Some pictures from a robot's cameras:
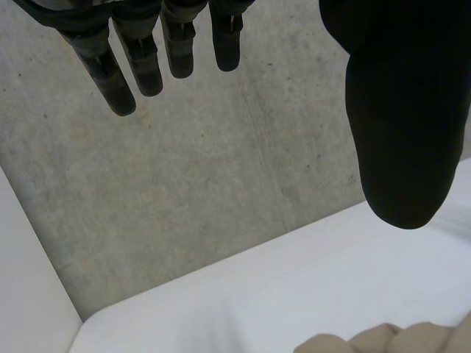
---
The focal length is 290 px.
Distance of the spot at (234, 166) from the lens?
72.3 cm

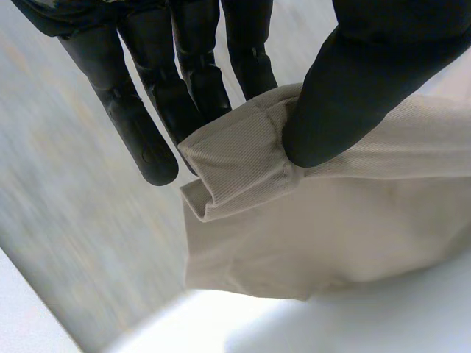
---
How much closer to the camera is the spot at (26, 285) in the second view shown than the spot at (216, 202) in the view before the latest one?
17.8 cm

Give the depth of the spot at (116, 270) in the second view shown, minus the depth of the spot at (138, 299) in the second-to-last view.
-10.8 cm

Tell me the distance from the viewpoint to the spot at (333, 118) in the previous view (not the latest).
75.5 cm

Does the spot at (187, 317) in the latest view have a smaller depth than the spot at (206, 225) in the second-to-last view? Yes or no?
yes

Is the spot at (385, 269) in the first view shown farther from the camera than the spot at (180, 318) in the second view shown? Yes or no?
no

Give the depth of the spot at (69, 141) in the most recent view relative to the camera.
57.4 cm

